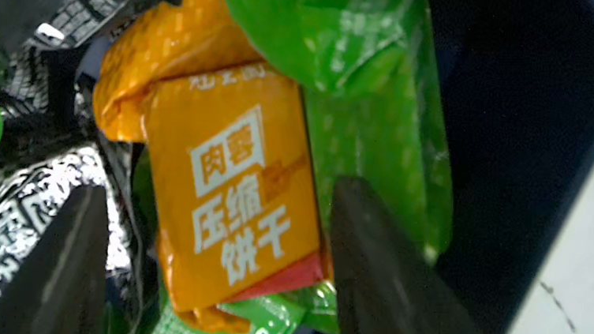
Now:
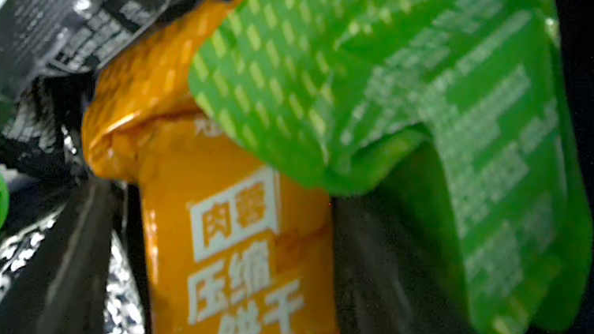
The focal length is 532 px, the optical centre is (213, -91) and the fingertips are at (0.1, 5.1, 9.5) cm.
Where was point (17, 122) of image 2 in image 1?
[14, 82]
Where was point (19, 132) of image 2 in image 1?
[16, 91]
